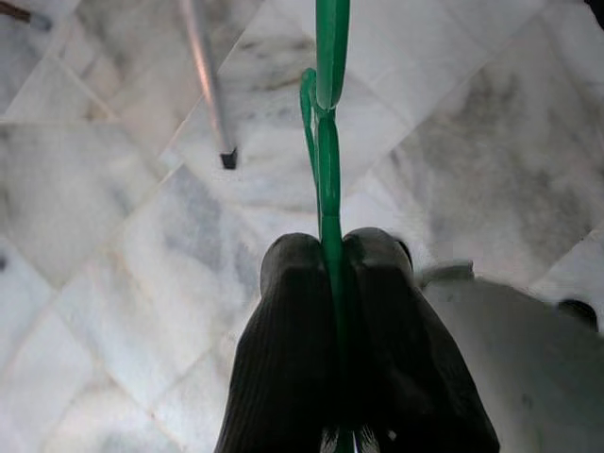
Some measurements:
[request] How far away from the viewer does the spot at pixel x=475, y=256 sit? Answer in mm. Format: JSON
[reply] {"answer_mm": 624}
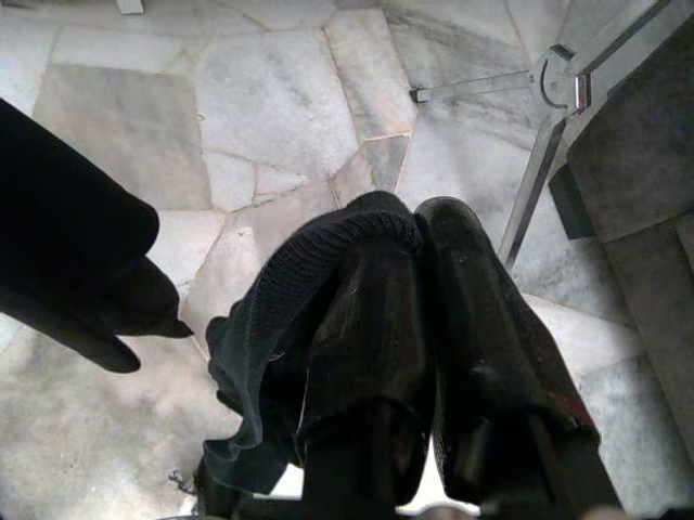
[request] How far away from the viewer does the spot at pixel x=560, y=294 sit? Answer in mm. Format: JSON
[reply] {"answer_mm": 807}
